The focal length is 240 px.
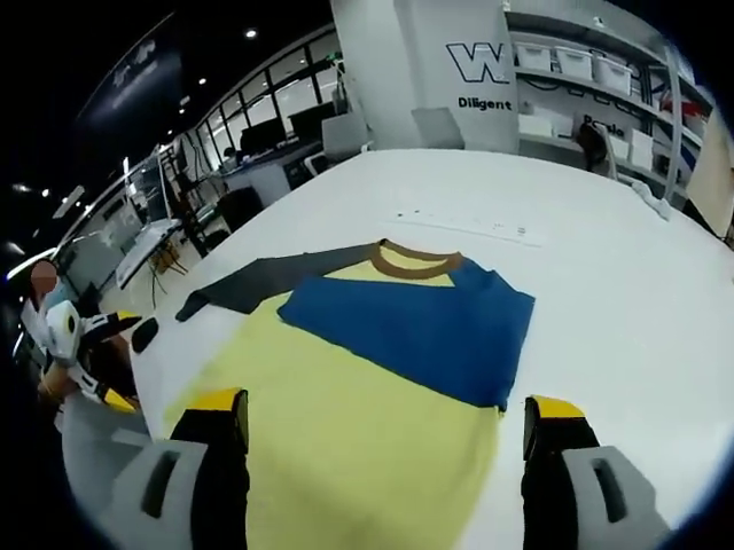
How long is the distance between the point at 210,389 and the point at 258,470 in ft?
0.450

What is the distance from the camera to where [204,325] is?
33.3cm

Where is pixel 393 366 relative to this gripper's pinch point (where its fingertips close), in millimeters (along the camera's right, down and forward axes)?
(1, 22, 102)

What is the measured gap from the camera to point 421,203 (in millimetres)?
487

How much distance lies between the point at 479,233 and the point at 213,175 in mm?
5113

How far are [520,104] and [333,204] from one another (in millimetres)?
1989

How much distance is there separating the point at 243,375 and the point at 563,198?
707mm

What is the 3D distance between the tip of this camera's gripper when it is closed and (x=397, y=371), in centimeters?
10.1

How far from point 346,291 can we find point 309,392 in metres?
0.142

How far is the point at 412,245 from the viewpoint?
0.378 metres

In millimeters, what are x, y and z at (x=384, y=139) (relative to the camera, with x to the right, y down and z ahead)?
(38, -1530, 2158)

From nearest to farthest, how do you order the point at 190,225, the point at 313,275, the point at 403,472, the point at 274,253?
the point at 403,472, the point at 313,275, the point at 274,253, the point at 190,225

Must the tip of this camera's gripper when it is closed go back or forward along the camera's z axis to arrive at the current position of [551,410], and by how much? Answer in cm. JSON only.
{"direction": "back", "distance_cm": 5.4}

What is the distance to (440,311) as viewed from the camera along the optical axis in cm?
26.7

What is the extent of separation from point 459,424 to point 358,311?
0.566ft

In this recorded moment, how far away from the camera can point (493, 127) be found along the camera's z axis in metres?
1.808

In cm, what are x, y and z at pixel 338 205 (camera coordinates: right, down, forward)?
(-10.3, -19.9, 55.9)

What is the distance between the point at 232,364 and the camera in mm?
263

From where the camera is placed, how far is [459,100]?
1779 millimetres

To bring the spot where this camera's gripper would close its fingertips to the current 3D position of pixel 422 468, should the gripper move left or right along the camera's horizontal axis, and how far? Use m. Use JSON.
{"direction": "right", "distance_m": 0.023}

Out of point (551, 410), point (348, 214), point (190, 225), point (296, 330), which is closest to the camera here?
point (551, 410)

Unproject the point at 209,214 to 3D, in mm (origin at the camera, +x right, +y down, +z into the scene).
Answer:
(-2963, -1254, 3263)

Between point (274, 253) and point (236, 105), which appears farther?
point (236, 105)

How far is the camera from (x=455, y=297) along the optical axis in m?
0.276

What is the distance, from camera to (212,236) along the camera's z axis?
261.2cm

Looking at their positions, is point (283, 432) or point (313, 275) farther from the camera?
point (313, 275)
